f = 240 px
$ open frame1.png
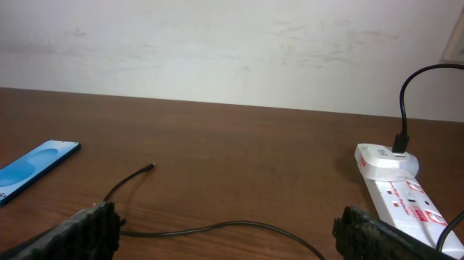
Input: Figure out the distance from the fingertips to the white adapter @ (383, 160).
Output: about 30.8 centimetres
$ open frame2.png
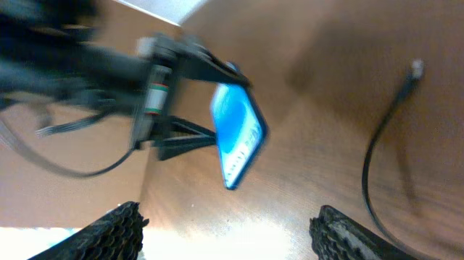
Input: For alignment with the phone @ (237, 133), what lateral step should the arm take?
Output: 0.7 centimetres right
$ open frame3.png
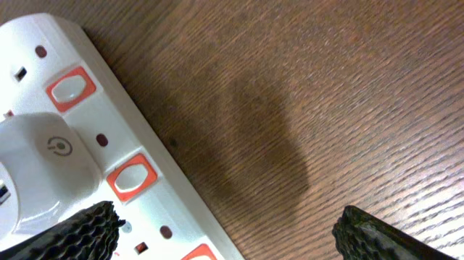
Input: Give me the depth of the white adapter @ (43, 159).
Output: about 8.7 centimetres
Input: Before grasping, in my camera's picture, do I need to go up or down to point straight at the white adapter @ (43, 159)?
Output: up
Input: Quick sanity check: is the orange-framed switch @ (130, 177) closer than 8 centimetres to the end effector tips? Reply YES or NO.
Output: YES
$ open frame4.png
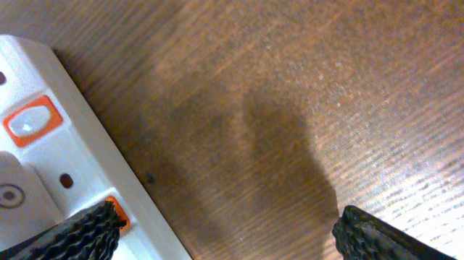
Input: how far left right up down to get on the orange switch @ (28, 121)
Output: 8.9 centimetres left and 3.1 centimetres up
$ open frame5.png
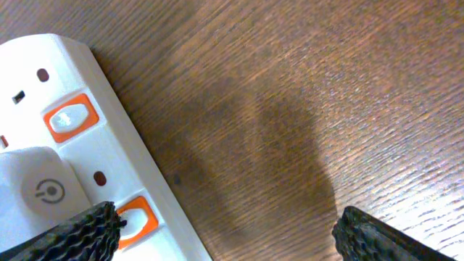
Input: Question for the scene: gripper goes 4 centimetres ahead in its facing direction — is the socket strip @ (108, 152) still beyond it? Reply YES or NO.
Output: NO
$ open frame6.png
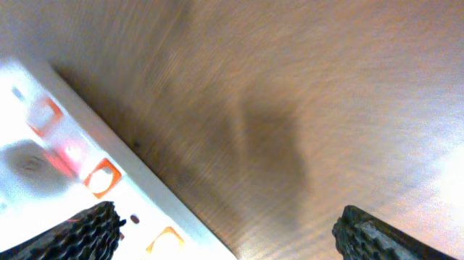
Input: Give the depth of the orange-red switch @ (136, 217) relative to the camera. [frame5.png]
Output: about 10.2 centimetres
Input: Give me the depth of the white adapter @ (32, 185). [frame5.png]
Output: about 7.9 centimetres
